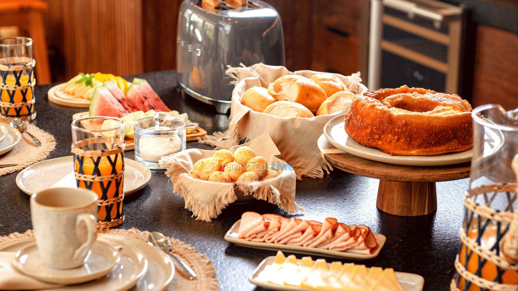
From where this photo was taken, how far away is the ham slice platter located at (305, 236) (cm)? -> 128.9 cm
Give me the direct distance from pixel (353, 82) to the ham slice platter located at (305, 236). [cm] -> 57.4 cm
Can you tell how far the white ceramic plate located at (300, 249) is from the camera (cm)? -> 128.4 cm
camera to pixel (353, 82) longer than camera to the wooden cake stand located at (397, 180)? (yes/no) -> Yes
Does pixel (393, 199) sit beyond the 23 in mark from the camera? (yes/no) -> Yes
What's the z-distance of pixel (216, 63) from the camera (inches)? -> 76.7 in
